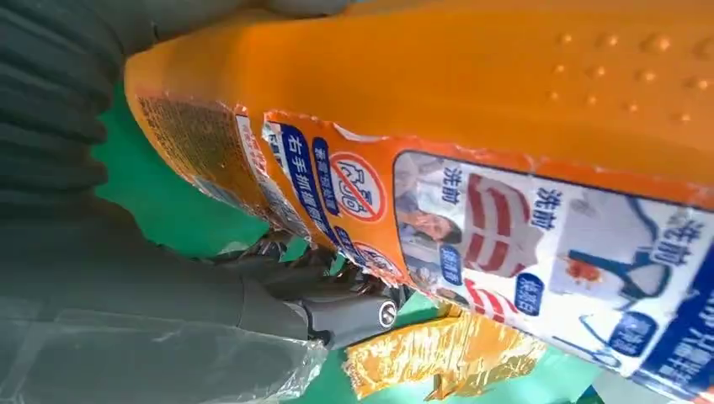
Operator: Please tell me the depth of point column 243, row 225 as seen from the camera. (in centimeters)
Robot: 23.1 centimeters.
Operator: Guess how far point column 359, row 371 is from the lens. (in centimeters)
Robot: 39.0 centimeters.
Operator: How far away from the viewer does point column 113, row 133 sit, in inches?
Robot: 6.8 inches.
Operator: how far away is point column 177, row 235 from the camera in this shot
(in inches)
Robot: 8.5 inches.
